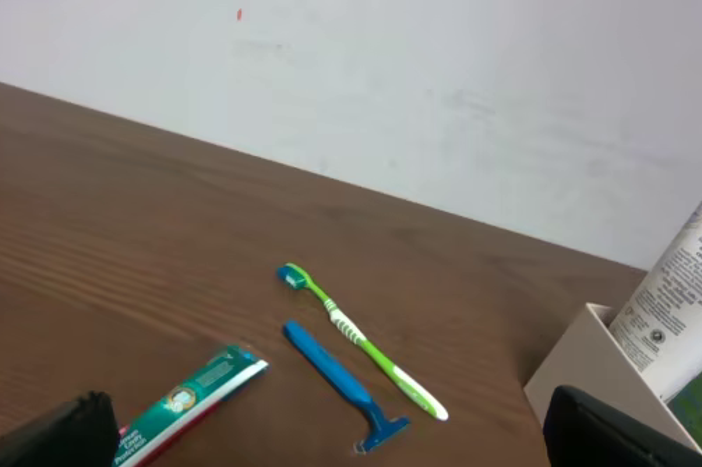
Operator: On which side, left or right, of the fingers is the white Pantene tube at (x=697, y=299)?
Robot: Right
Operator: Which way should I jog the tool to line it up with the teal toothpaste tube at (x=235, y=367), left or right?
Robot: Left
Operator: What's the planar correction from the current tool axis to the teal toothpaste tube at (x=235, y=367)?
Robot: Left by 5.5 centimetres, down by 12.5 centimetres
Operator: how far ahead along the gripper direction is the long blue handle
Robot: 16.1 centimetres
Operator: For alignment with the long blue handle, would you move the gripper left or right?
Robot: Right
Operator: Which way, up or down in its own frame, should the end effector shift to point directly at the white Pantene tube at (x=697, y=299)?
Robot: Down
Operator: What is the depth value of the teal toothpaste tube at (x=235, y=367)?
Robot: 29.5 centimetres
